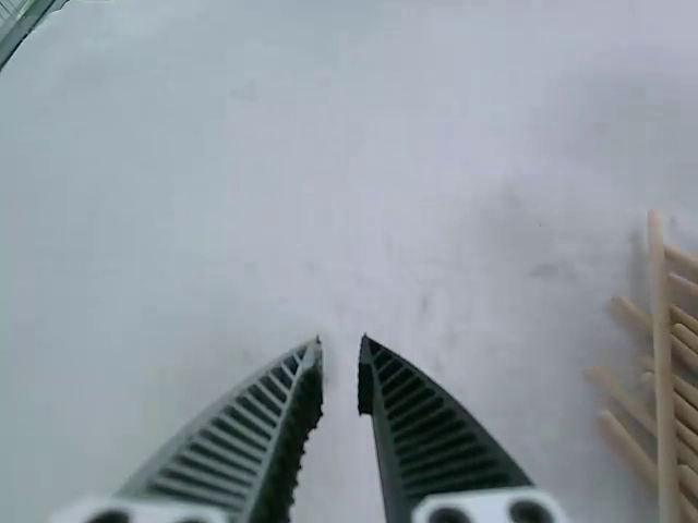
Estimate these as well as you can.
I want to know how far point 639,318 is from point 189,16. Report lengths in centimetres. Number only.
35.7
I want to know how far point 184,206 is from point 659,465. Report lengths in centimetres. Number only.
24.1
I want to know how far point 201,21 is from point 169,293. Report lengths in centimetres. Number only.
22.7
Point 169,293 or point 659,465: which one is farther away from the camera?
point 169,293
I wonder if point 184,206 is further away from the camera than point 332,26.
No.
Give me the range from the camera to point 201,21. Report lengths in centimetres. Number only.
36.8
Tell me the distance between the camera and point 189,16. Report lengths in centimetres. Number only.
37.5
Determine whether point 639,318 is positioned at a distance of less than 8cm from the camera.
No.
